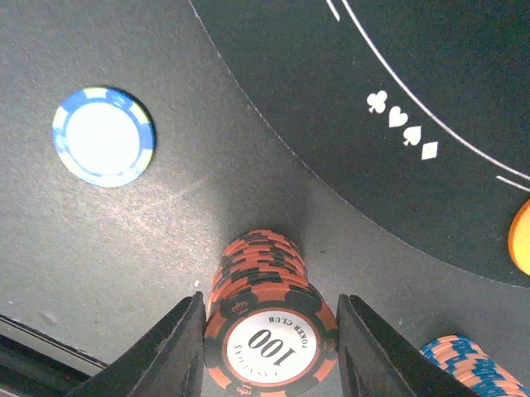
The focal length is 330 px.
which closer to hand, the orange button or the blue-white chip: The blue-white chip
